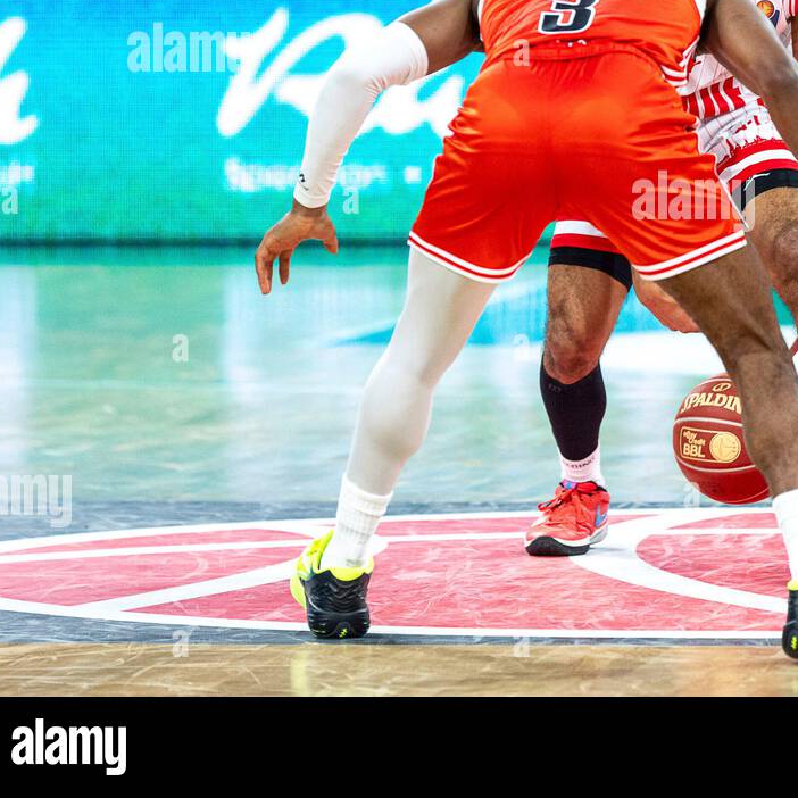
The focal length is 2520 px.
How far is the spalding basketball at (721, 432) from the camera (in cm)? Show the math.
Edges: (700, 382), (740, 505)
Real span ≈ 33.9 cm
Apparent span = √((740 − 700)² + (505 − 382)²) = 129 px
Distance from the camera = focal length × real span ÷ apparent span = 2520 × 33.9 ÷ 129 = 662.2 cm
